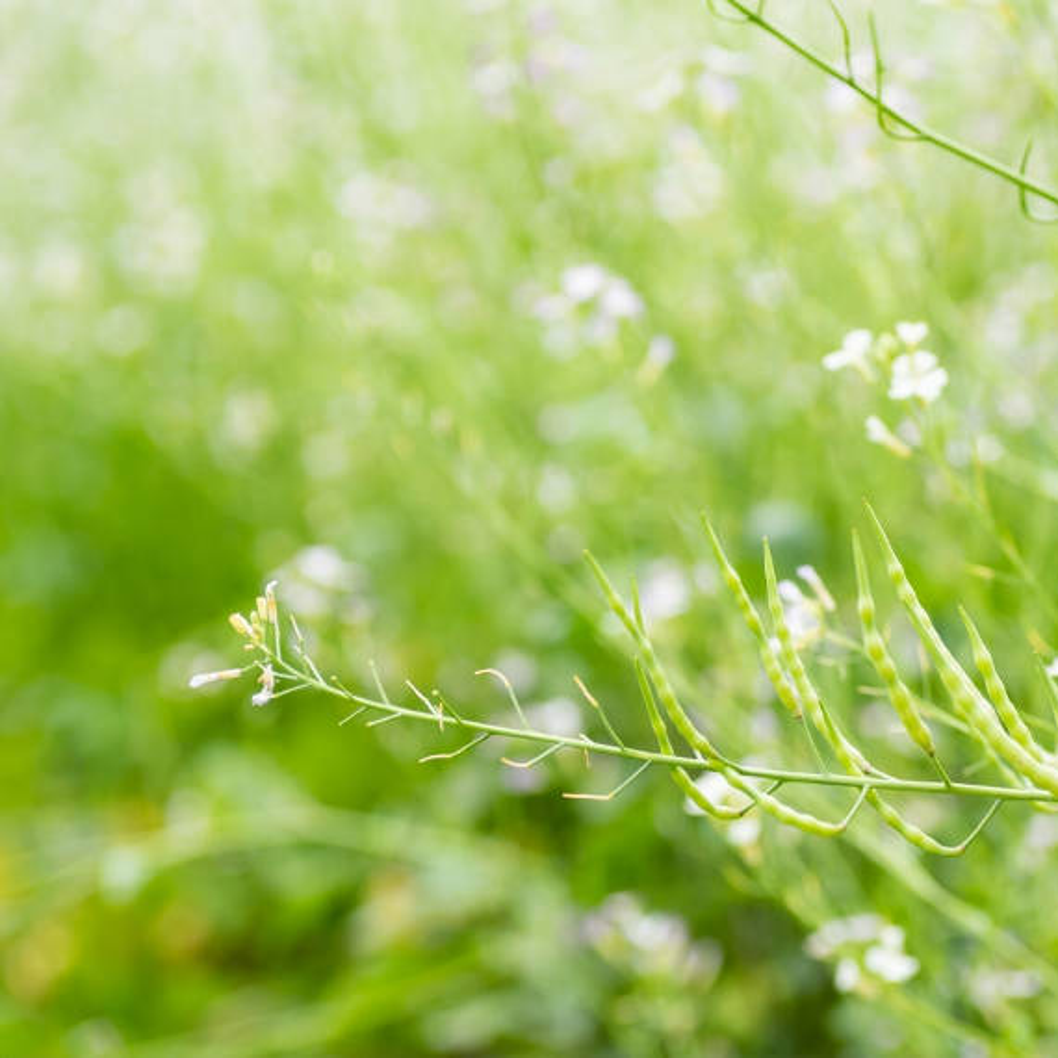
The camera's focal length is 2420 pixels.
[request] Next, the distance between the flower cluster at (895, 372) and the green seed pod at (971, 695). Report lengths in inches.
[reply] Roughly 6 in in a straight line.
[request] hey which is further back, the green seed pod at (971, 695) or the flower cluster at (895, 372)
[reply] The farther one is the flower cluster.
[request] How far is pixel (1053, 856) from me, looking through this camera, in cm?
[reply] 74 cm or so.
